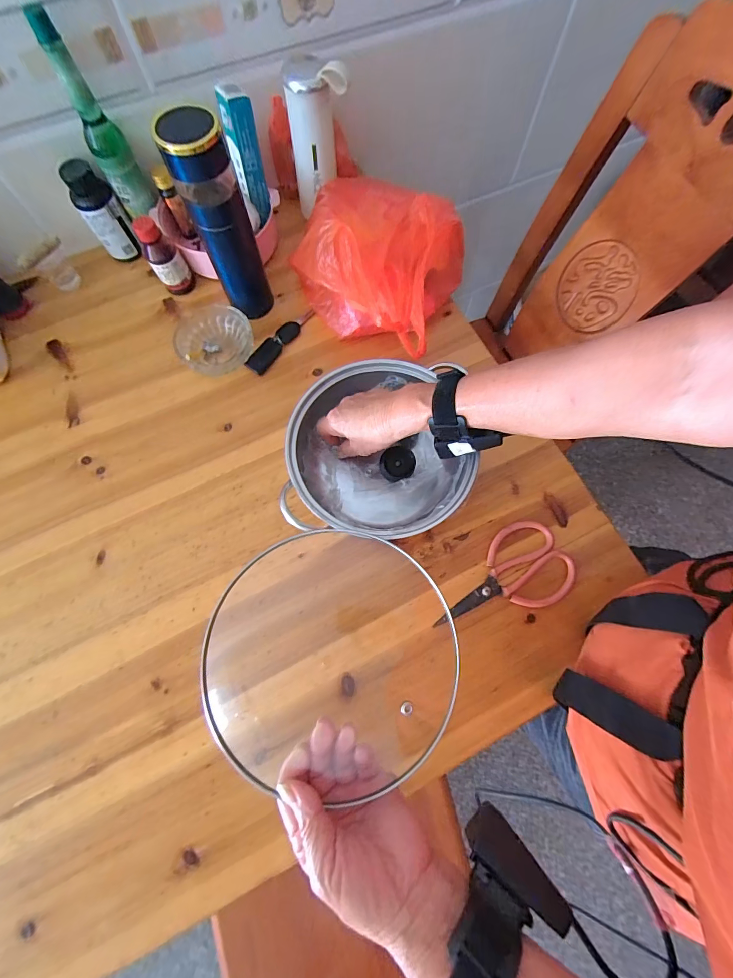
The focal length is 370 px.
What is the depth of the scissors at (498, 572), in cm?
42.7
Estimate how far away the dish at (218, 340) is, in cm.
52.1
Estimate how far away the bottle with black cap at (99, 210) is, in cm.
52.5
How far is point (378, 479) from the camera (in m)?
0.410
